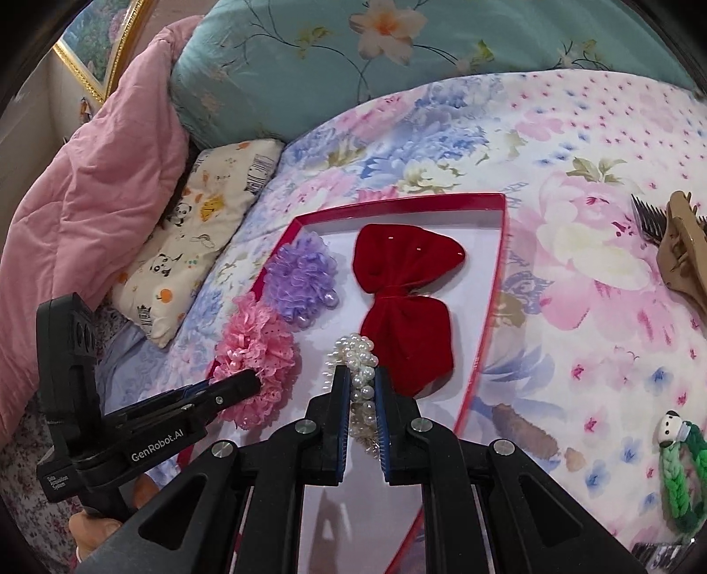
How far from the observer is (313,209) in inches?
12.59

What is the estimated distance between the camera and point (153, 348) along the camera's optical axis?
1.336ft

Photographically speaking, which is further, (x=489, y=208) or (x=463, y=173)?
(x=463, y=173)

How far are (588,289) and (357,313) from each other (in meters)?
0.159

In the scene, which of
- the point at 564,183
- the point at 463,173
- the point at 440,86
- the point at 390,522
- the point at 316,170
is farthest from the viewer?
the point at 316,170

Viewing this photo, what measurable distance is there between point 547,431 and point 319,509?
5.53 inches

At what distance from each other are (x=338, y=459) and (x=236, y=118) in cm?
60.3

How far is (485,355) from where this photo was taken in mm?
137

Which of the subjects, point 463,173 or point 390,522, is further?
point 463,173

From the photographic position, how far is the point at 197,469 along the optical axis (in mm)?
50

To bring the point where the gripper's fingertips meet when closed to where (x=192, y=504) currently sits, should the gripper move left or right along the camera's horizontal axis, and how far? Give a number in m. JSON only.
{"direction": "left", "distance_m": 0.042}

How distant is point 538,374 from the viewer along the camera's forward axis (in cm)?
11.6

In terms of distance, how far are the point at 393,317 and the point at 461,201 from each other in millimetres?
95

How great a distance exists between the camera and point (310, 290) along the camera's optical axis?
0.210m

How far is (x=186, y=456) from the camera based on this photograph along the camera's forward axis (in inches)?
8.31

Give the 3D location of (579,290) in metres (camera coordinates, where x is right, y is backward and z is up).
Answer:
(0.127, -0.120, 0.007)

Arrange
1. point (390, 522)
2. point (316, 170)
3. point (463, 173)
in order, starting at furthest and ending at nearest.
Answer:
1. point (316, 170)
2. point (463, 173)
3. point (390, 522)

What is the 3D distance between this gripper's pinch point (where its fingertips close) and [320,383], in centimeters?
6.6

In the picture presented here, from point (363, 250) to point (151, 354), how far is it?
46.8 cm

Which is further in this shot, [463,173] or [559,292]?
[463,173]

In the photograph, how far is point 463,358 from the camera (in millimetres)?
142

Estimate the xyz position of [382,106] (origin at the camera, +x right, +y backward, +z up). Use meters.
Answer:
(0.031, -0.294, 0.263)

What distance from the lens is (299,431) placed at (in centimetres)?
7.2

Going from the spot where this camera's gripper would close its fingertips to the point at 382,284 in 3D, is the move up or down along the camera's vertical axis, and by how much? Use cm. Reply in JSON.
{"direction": "up", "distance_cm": 4.9}

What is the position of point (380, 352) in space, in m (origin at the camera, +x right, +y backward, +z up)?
(0.012, -0.153, -0.028)

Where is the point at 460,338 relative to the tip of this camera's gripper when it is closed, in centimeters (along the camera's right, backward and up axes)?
(5.7, -2.0, 1.6)

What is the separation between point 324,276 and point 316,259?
0.016m
